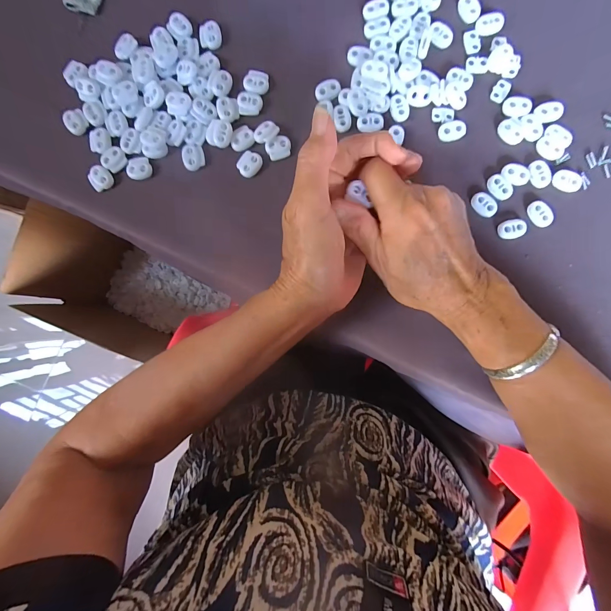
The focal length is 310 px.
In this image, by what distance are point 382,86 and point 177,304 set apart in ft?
2.023

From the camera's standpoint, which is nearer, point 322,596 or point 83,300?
point 322,596

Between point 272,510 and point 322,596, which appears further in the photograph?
point 272,510

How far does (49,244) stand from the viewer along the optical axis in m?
0.583

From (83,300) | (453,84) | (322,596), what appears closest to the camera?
(322,596)

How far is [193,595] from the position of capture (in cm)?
15.9

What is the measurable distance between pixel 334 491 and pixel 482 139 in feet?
1.019

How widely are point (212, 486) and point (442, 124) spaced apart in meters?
0.369

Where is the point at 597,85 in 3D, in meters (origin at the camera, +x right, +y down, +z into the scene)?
(0.254, -0.191, 0.271)

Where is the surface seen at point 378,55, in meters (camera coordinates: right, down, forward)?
(0.063, -0.216, 0.269)

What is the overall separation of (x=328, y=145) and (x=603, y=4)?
310 mm

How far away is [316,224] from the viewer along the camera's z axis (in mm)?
190

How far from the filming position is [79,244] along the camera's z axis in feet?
2.125

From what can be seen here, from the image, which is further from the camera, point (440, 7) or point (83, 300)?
point (83, 300)

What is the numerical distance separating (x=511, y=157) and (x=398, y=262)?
16.3 centimetres

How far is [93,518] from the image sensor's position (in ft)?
0.636

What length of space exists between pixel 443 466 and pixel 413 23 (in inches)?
15.65

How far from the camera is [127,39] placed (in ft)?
0.917

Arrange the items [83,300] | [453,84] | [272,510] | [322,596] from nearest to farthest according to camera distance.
[322,596]
[272,510]
[453,84]
[83,300]

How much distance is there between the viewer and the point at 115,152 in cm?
28.3

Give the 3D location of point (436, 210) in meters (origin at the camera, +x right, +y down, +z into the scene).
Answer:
(0.083, -0.061, 0.199)

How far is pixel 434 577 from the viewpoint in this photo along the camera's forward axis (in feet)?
0.636

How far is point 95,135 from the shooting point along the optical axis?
283 mm
